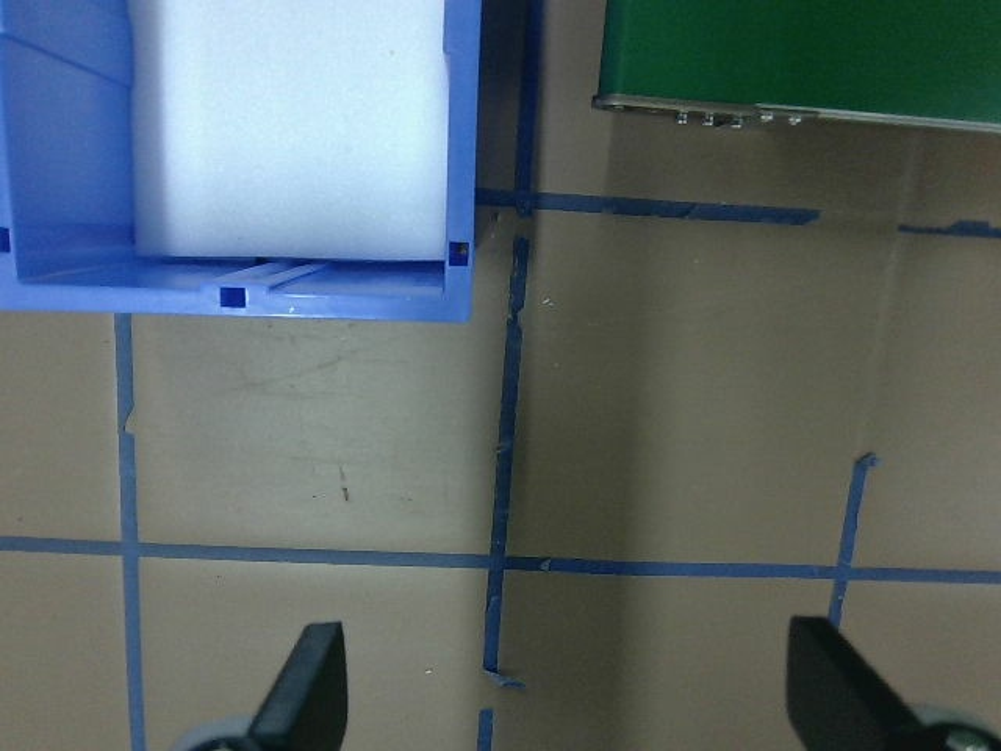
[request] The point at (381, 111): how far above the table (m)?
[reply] Its height is 0.03 meters.
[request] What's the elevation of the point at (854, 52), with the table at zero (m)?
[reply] Its height is 0.07 meters.
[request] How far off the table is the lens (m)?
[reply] It's 0.45 meters up.
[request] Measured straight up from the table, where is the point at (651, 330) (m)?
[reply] It's 0.00 meters up.
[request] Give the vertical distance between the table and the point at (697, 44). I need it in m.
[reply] Its height is 0.07 meters.
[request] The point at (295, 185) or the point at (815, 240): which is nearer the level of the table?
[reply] It's the point at (815, 240).
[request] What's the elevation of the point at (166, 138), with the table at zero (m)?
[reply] It's 0.03 meters up.
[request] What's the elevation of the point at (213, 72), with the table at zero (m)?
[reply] It's 0.03 meters up.
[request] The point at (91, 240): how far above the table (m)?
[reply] It's 0.08 meters up.
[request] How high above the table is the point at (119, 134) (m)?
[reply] It's 0.05 meters up.
